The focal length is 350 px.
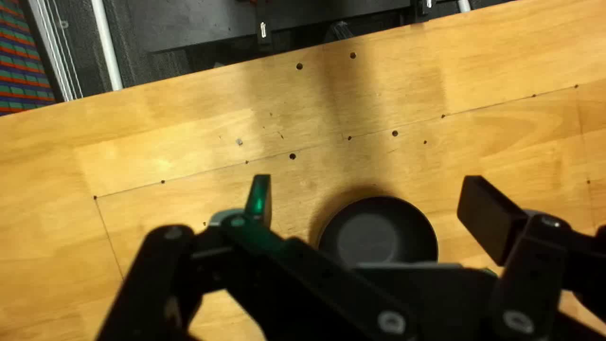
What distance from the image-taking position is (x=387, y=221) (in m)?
0.53

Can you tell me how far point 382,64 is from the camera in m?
0.52

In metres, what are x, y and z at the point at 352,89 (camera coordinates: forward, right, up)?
(0.521, 0.072, 0.123)

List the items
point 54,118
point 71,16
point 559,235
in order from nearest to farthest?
point 559,235
point 54,118
point 71,16

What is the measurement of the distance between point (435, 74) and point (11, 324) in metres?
0.74

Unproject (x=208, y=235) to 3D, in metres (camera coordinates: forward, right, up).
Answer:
(0.114, -0.032, -0.021)

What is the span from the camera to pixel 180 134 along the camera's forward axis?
0.51 metres

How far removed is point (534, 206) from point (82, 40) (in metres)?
1.49

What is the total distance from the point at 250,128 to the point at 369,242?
0.25 meters

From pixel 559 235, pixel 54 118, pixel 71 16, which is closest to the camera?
pixel 559 235

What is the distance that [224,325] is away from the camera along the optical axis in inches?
20.82

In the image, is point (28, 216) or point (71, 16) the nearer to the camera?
point (28, 216)

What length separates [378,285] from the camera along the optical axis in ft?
0.27

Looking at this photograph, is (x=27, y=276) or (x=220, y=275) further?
(x=27, y=276)

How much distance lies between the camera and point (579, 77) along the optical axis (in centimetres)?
53.2

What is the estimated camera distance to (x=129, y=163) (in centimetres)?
51.4

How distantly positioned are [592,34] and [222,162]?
0.59 m

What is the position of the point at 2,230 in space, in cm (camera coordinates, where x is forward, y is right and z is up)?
(51.1, -44.4, -8.6)

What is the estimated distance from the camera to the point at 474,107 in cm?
52.8

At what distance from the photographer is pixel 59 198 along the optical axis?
0.51 meters

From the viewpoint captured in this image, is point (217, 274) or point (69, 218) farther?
point (69, 218)

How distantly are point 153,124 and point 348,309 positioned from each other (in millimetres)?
508

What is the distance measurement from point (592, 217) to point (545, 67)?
0.805ft
